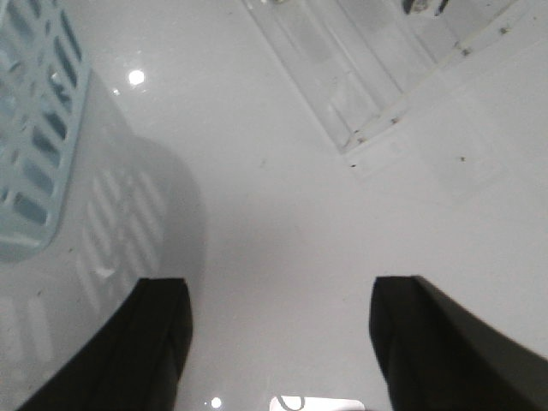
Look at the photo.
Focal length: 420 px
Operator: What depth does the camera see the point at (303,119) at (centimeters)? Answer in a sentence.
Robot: The range from the camera to the point at (303,119) is 34.4 centimeters.
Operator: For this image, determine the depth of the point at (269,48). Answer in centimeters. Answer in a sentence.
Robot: In this image, the depth of the point at (269,48) is roughly 35.9 centimeters.
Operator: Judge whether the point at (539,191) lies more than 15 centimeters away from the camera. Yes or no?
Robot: yes
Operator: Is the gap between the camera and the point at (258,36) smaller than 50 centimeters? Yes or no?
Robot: yes
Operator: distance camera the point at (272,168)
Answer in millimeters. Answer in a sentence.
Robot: Seen from the camera, the point at (272,168) lies at a depth of 331 millimeters.
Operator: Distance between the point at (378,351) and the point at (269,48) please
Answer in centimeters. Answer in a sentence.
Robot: The distance separating the point at (378,351) and the point at (269,48) is roughly 30.0 centimeters.
